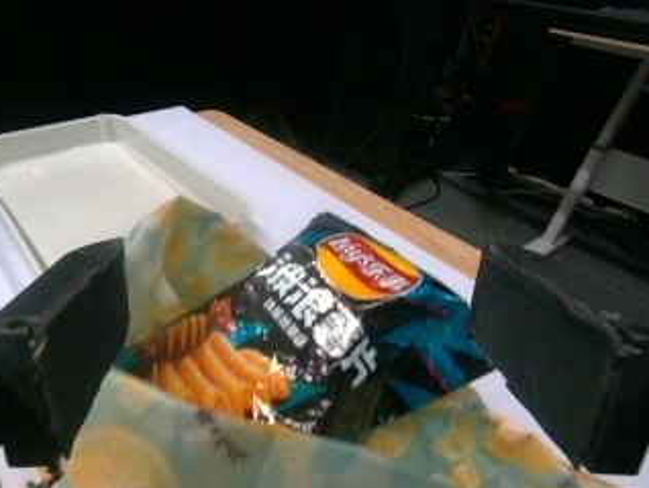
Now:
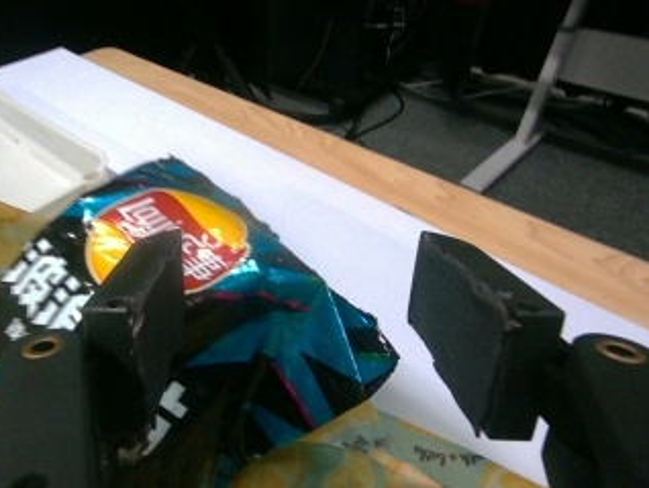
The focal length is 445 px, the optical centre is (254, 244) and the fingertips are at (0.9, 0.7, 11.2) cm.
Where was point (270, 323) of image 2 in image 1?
[424, 325]
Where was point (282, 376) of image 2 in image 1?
[425, 360]
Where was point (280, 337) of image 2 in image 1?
[428, 335]
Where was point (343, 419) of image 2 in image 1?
[461, 393]
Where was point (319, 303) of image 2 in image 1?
[461, 315]
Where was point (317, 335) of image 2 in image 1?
[456, 335]
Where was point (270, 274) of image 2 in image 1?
[435, 293]
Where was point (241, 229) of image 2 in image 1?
[412, 265]
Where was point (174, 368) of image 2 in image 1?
[373, 338]
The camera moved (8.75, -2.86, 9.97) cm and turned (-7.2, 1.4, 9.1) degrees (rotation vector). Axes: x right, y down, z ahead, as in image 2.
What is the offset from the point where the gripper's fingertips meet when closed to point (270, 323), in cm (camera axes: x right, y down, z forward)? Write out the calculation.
In image 1: (424, 325)
Lens distortion: small
Without the rotation = (424, 325) rotated by (7.2, -1.4, -9.1) degrees = (416, 242)
Disparity in x = 416 − 270 = 146 px
Pixels from centre = 416 − 254 = 162 px
Depth = (focal length × move right − pixels from centre × move ahead) ÷ disparity = (445 × 8.75 − 162 × 9.97) ÷ 146 = (3893.75 − 1615.14) ÷ 146 = 2278.61 ÷ 146 = 15.6 cm
Right of the camera = (x − centre x) × depth ÷ focal length = (270 − 254) × 15.6 ÷ 445 = 0.6 cm
Down from the camera = (y − centre y) × depth ÷ focal length = (323 − 244) × 15.6 ÷ 445 = 2.8 cm
From the fingertips = (right, down, depth) − fingertips = (0.6, 2.8, 15.6) − (0.9, 0.7, 11.2) = (-0.3, 2.1, 4.4) cm
Is that point where the fingertips would close? no
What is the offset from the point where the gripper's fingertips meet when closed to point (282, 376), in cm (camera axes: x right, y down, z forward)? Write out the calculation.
In image 1: (425, 360)
Lens distortion: small
Without the rotation = (425, 360) rotated by (7.2, -1.4, -9.1) degrees = (421, 275)
Disparity in x = 421 − 282 = 139 px
Pixels from centre = 421 − 254 = 167 px
Depth = (focal length × move right − pixels from centre × move ahead) ÷ disparity = (445 × 8.75 − 167 × 9.97) ÷ 139 = (3893.75 − 1664.99) ÷ 139 = 2228.76 ÷ 139 = 16.0 cm
Right of the camera = (x − centre x) × depth ÷ focal length = (282 − 254) × 16.0 ÷ 445 = 1.0 cm
Down from the camera = (y − centre y) × depth ÷ focal length = (376 − 244) × 16.0 ÷ 445 = 4.7 cm
From the fingertips = (right, down, depth) − fingertips = (1.0, 4.7, 16.0) − (0.9, 0.7, 11.2) = (0.1, 4.0, 4.8) cm
Is that point where the fingertips would close? no
